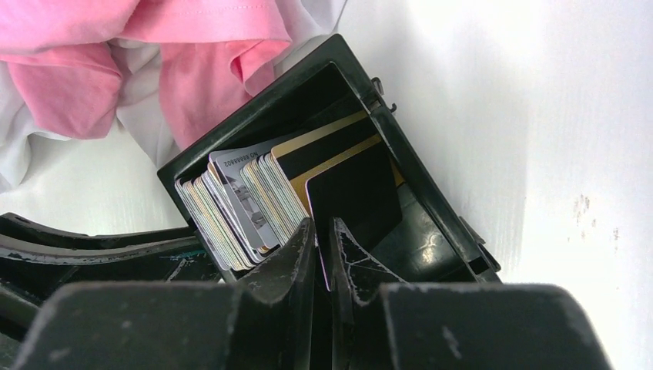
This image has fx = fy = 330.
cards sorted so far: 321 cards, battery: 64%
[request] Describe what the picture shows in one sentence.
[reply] A black gripper reaches into an open black box holding a row of cards on a white surface, with pink and white cloth lying nearby.
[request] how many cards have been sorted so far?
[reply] 321 cards have been sorted so far.
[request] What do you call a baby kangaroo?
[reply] A baby kangaroo is called a joey.
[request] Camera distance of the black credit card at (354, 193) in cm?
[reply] 18.7 cm.
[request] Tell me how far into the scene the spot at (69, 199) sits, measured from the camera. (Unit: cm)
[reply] 28.8 cm.
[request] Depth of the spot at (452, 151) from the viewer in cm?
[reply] 22.2 cm.
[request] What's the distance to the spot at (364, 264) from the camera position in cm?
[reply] 9.0 cm.
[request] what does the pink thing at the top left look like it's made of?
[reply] Soft fabric
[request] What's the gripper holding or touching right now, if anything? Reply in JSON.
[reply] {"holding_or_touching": "black card"}
